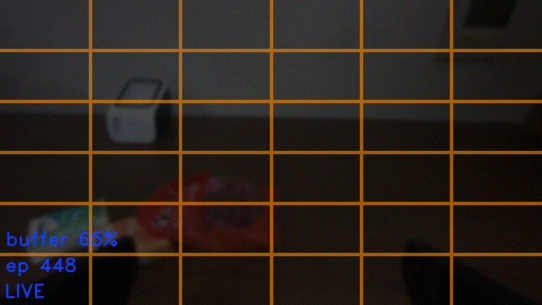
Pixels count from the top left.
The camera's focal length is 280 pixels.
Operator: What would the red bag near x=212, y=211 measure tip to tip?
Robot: 14.2 centimeters
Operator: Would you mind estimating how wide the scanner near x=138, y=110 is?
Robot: 12.2 centimeters
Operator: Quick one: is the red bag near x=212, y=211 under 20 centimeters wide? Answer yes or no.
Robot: Yes
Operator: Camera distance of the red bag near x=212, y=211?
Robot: 30.9 centimeters
